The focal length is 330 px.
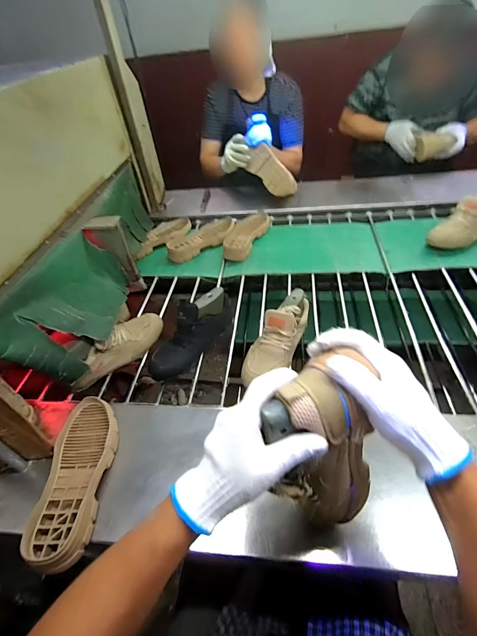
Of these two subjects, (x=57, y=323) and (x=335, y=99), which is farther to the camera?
(x=335, y=99)

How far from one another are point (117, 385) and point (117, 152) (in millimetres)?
726

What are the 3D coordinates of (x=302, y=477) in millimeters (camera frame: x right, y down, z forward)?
(71, 176, 364)

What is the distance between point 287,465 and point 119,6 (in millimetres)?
1234

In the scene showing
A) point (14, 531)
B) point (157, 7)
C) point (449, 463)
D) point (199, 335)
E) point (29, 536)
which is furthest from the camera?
point (157, 7)

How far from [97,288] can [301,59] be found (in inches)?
81.44

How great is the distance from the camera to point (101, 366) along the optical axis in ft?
2.393

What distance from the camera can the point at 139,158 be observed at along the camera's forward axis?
112.7 centimetres

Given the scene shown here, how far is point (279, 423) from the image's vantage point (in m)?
0.334

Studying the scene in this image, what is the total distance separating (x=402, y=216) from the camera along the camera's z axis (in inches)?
44.72

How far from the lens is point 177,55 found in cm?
119.2

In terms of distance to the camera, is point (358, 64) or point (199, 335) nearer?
point (199, 335)

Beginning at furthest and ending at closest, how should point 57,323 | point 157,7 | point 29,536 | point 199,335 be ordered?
point 157,7
point 199,335
point 57,323
point 29,536

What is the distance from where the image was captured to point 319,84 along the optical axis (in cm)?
208.3

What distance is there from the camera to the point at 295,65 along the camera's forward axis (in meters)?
2.042

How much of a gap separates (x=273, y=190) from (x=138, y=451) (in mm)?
940

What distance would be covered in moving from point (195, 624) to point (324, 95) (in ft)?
8.426

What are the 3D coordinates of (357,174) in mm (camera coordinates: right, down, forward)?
(582, -701, 1610)

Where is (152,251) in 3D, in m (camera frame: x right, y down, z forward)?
(-0.288, -0.222, 1.099)

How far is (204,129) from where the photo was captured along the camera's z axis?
1.409 meters

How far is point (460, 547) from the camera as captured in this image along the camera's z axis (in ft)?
1.052

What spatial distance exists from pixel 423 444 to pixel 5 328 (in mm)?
678

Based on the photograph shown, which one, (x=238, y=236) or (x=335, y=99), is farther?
(x=335, y=99)
